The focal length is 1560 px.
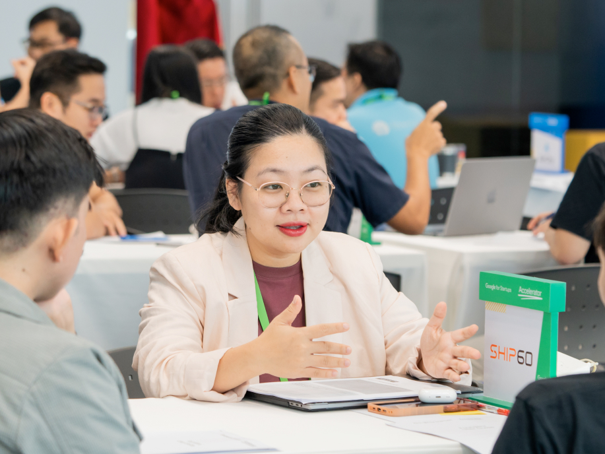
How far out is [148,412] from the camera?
2934 millimetres

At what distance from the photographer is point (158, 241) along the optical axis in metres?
6.37

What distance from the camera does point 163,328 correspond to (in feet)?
11.1

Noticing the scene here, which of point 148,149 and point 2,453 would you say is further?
point 148,149

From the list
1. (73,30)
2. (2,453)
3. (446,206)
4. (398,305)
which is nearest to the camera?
(2,453)

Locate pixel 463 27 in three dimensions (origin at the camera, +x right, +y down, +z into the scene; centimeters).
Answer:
(161, -200, 1558)

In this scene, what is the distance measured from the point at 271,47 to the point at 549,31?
10026mm

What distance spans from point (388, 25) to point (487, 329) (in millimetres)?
12485

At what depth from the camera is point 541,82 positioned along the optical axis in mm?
15794

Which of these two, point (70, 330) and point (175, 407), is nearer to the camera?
point (70, 330)

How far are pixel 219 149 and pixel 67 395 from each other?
396 cm

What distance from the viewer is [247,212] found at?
371 cm

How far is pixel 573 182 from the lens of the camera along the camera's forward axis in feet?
19.0

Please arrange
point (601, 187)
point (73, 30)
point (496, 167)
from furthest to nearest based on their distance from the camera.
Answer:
point (73, 30) > point (496, 167) > point (601, 187)

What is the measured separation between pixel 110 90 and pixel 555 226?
8596 millimetres

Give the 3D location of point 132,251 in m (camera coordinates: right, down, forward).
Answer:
(-0.64, 0.09, 5.90)

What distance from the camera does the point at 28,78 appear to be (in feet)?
29.5

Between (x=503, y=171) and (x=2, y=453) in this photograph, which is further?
(x=503, y=171)

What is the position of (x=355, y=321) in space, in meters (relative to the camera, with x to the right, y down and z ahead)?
(0.13, 0.23, 3.78)

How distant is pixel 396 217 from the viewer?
5839 millimetres

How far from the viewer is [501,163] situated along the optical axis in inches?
267

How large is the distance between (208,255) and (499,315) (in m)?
0.86

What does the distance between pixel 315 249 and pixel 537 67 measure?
12232mm
